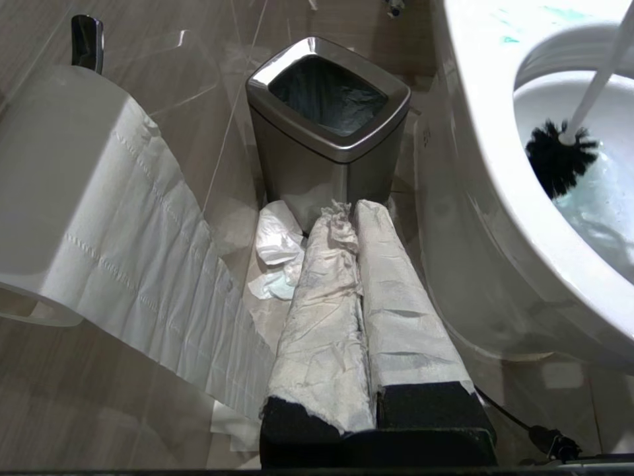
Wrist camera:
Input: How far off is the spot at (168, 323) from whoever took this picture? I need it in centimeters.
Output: 25.7 centimeters
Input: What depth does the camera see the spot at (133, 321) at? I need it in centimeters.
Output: 21.9 centimeters
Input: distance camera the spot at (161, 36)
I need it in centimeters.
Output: 41.3 centimeters
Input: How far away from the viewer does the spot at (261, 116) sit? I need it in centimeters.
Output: 68.7 centimeters
